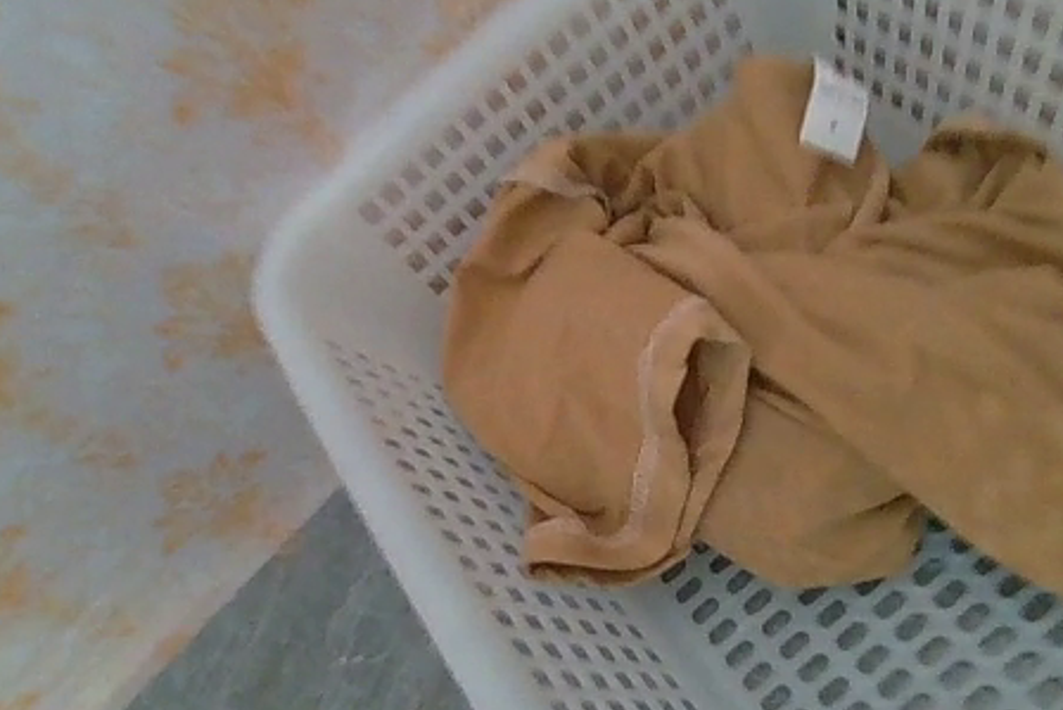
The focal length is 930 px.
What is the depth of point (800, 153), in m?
0.310
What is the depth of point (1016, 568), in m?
0.252
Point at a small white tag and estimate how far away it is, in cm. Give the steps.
Position in the image: (836, 115)
Edges: (828, 152), (844, 75)
Span in the image = sqrt((844 - 828)^2 + (152 - 75)^2) = 79 px
Real span ≈ 2.8 cm
Depth = focal length * real span / span in the image = 930 * 2.8 / 79 = 33.0 cm
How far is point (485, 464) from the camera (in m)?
0.330
